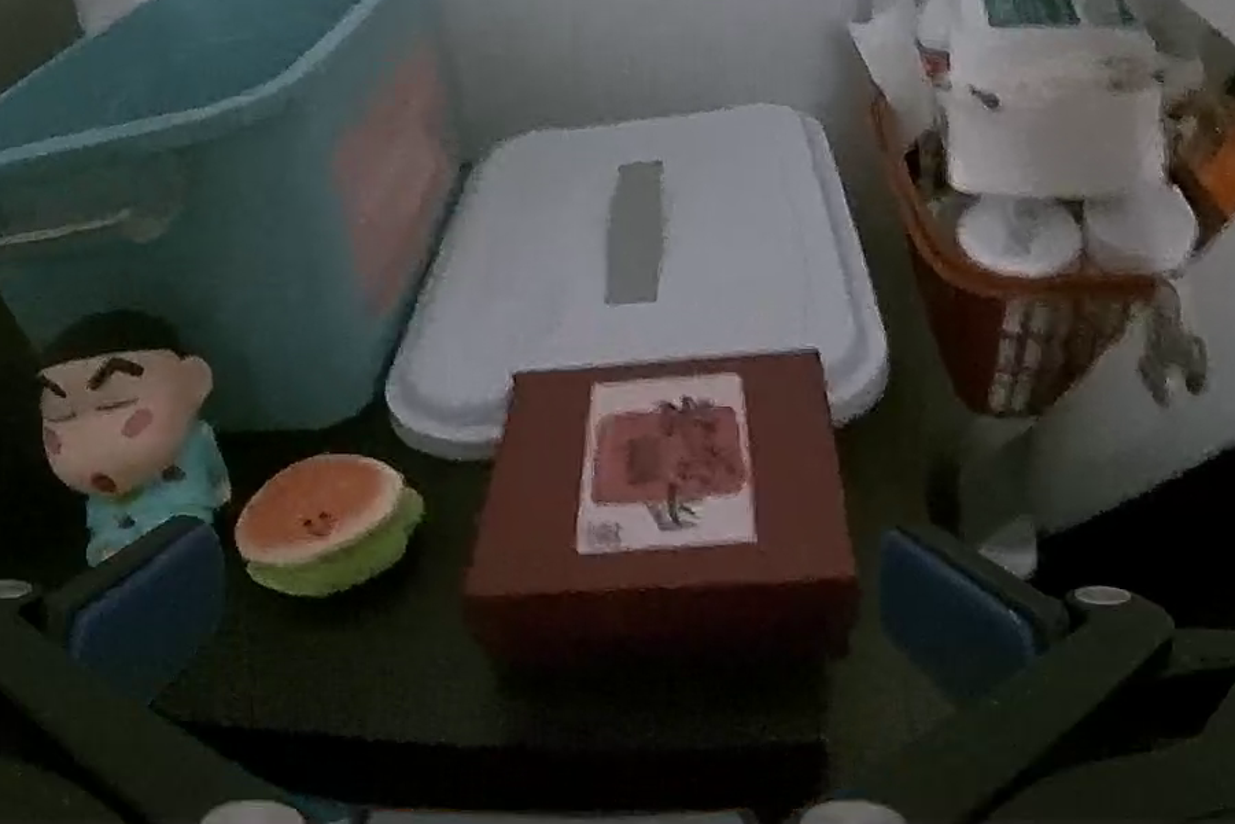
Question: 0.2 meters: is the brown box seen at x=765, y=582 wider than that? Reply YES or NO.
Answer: NO.

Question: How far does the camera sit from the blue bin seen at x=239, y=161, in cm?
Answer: 34.2 centimeters.

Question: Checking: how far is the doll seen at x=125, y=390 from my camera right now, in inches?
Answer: 13.3 inches.

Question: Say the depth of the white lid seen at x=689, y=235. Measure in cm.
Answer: 46.6 centimeters.

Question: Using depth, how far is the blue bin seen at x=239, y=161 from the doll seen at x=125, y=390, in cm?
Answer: 9.1 centimeters.

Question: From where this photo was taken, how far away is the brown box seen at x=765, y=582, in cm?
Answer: 25.2 centimeters.

